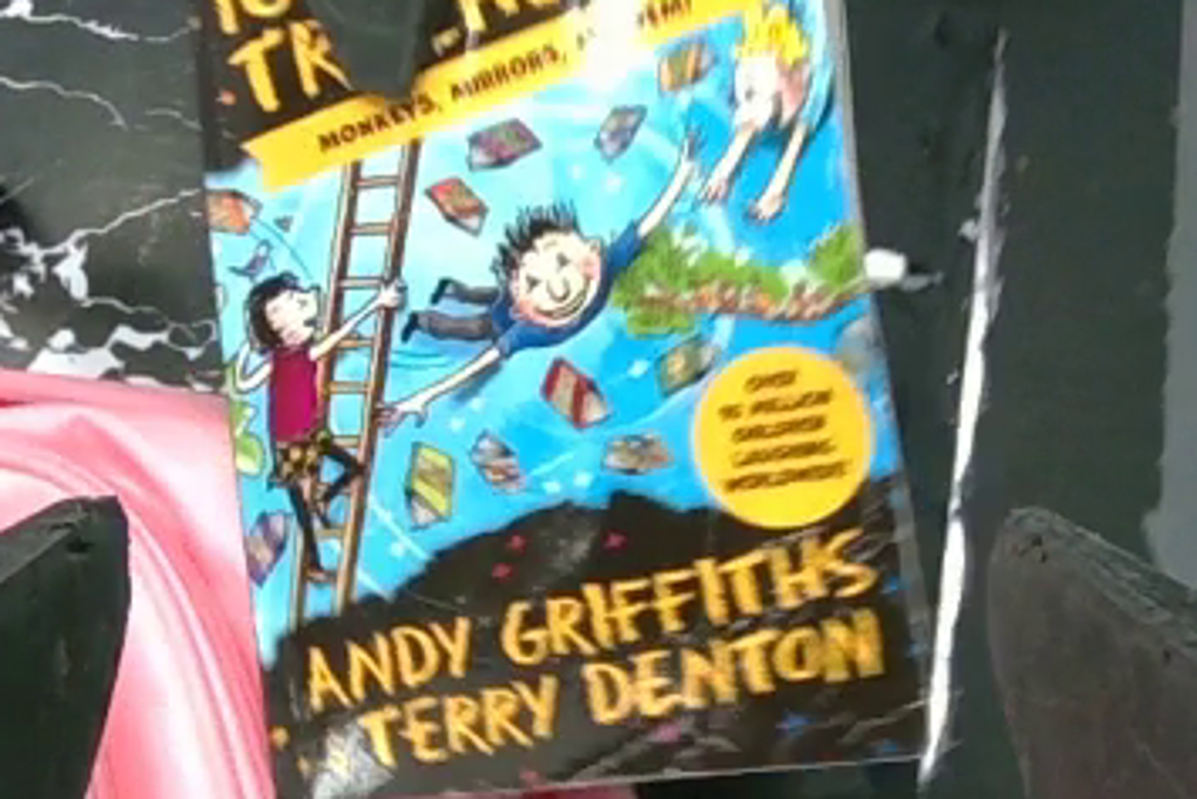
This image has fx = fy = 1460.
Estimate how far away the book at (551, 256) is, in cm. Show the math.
True size ≈ 12.9 cm
Opposite edges: (220, 299), (859, 217)
Size in pixels = sqrt((859 - 220)^2 + (299 - 217)^2) = 644 px
Distance = focal length * true size / size in pixels = 1460 * 12.9 / 644 = 29.2 cm
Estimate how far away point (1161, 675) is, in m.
0.10
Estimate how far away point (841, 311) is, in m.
0.27
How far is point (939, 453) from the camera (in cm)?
41.7
